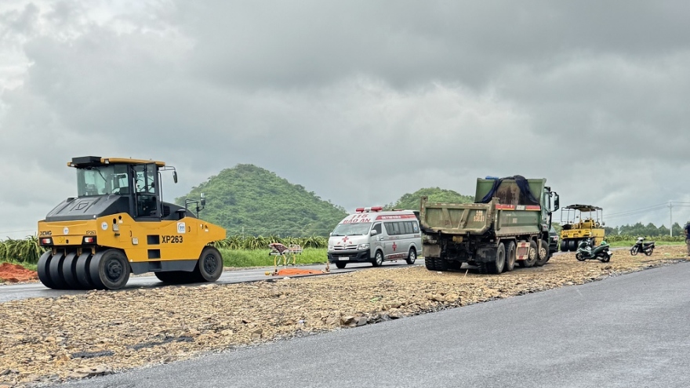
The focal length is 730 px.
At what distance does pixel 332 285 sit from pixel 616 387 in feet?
43.7

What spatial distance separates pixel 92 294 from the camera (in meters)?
17.6

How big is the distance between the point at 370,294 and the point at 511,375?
9708 millimetres

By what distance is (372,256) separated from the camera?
98.8 feet

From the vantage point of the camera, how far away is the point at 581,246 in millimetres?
32062

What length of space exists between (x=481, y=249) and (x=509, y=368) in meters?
15.8

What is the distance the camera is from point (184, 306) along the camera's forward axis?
15609mm

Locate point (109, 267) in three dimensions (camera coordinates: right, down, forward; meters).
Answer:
(-6.30, 1.97, 19.42)

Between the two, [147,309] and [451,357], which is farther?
[147,309]

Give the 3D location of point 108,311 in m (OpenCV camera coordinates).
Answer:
(-4.78, 2.38, 14.70)

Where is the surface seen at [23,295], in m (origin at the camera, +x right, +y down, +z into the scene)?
(-8.14, 2.56, 18.38)

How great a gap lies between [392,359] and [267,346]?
2221 mm

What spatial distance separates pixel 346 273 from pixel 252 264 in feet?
40.2

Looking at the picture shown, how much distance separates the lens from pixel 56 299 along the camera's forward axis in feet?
55.0

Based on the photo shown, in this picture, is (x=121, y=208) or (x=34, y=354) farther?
(x=121, y=208)

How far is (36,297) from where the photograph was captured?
57.9 feet

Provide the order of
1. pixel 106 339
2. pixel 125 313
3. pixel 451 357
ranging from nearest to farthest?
pixel 451 357 < pixel 106 339 < pixel 125 313

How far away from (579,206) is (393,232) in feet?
64.1

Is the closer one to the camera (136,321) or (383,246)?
(136,321)

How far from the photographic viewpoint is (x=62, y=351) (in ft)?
35.0

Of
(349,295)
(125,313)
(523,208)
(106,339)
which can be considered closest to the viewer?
(106,339)

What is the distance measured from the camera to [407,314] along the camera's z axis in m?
13.5

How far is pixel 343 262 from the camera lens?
101 ft
